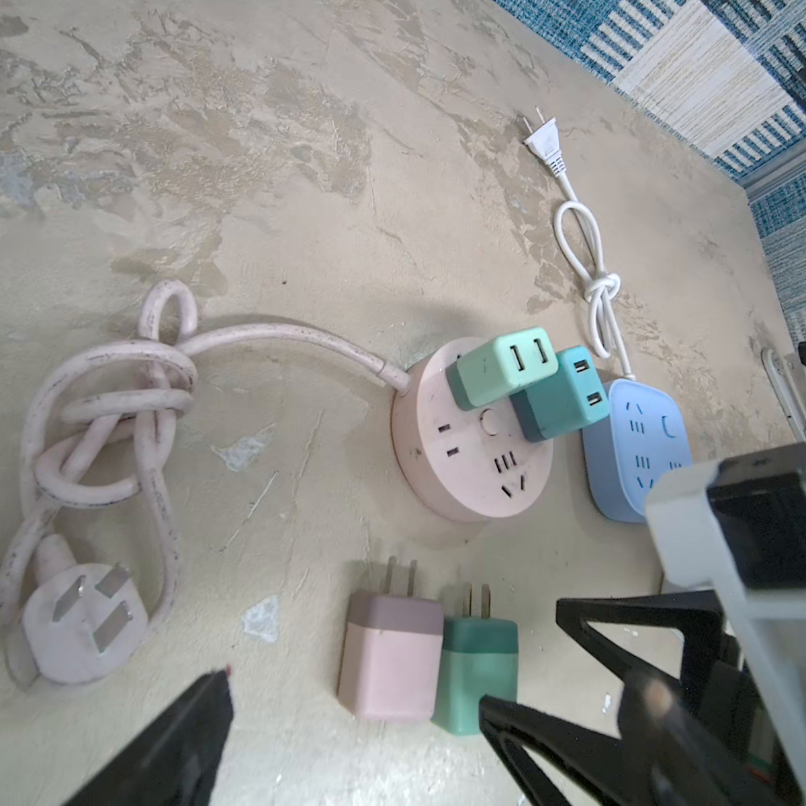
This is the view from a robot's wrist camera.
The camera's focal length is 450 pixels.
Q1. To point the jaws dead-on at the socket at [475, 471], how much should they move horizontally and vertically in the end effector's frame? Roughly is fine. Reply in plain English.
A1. To center the socket at [475, 471] on the tool axis, the gripper moves 3 cm to the right and 6 cm down.

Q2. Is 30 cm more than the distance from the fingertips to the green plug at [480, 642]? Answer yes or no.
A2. Yes.

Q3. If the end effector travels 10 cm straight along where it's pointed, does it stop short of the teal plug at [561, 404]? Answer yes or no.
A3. Yes.

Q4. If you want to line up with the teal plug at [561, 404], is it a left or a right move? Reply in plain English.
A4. right

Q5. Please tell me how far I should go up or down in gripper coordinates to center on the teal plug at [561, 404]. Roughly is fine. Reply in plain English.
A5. The up/down offset of the teal plug at [561, 404] from the tool axis, in the tool frame, is 3 cm down.

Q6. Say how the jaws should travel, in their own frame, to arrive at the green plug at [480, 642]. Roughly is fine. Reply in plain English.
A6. Shift 3 cm to the right, 12 cm down and 8 cm forward.

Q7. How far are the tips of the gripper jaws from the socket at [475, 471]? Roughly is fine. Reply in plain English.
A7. 16 cm in a straight line.

